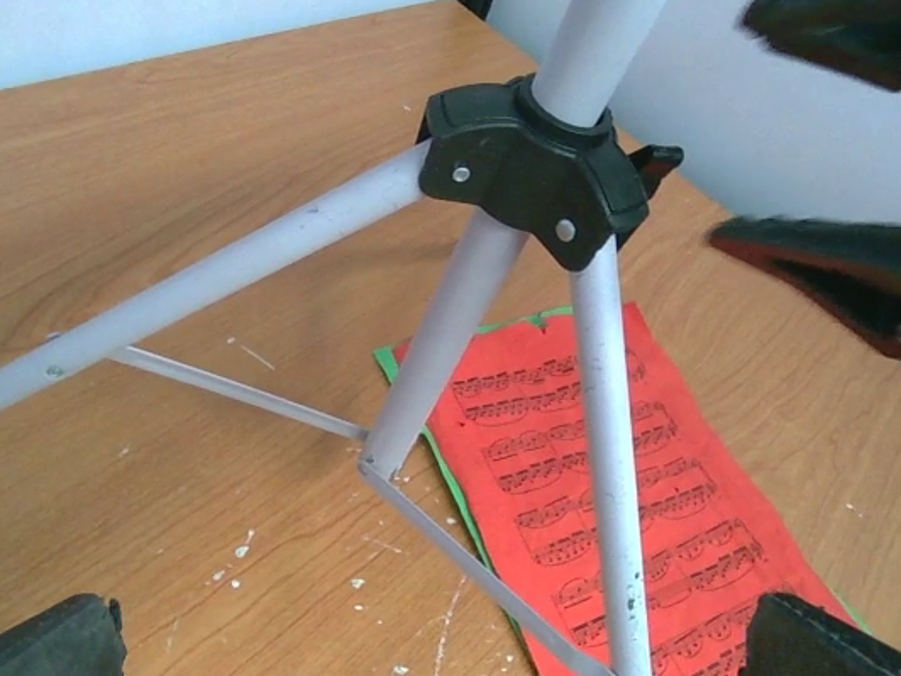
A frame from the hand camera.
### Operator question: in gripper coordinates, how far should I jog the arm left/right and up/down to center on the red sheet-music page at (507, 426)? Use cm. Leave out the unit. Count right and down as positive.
4.9, 12.0

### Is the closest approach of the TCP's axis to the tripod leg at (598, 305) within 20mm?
No.

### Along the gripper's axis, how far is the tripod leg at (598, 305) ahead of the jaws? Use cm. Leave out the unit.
10.1

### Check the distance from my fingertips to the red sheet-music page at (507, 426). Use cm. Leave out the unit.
32.3

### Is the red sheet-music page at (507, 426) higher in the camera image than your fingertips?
Yes.

